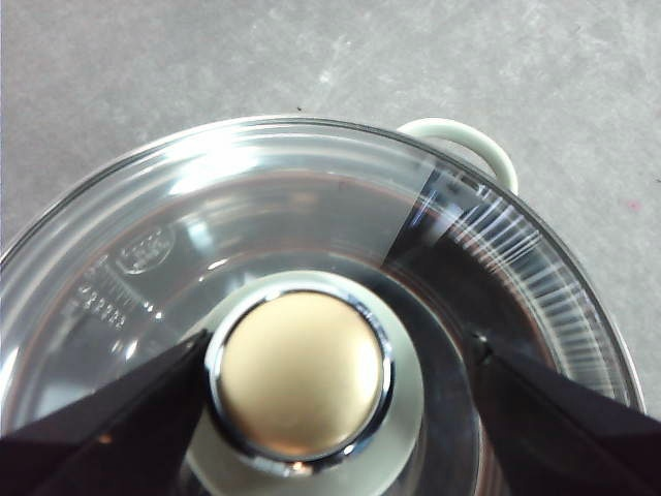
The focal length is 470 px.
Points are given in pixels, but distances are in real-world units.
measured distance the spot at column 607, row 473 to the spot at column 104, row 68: 430 mm
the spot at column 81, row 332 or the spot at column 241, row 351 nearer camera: the spot at column 241, row 351
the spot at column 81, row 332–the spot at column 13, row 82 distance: 291 mm
